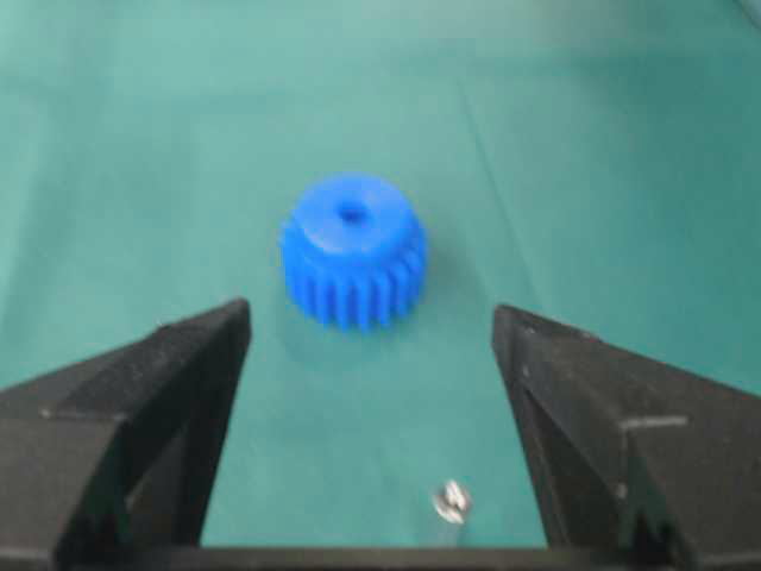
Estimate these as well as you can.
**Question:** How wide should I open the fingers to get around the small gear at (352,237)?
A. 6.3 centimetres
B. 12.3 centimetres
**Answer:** A

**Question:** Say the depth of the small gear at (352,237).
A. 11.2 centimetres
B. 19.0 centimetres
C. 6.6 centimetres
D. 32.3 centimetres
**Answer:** D

